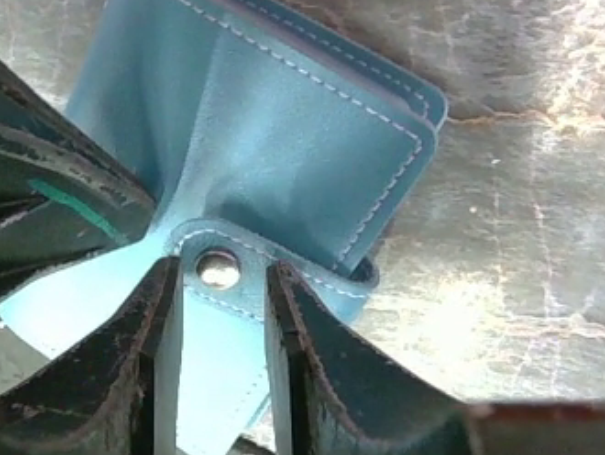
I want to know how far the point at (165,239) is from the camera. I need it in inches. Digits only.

6.4

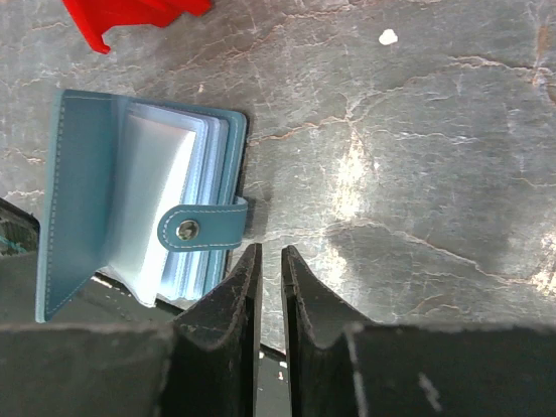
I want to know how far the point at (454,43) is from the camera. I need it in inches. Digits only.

5.8

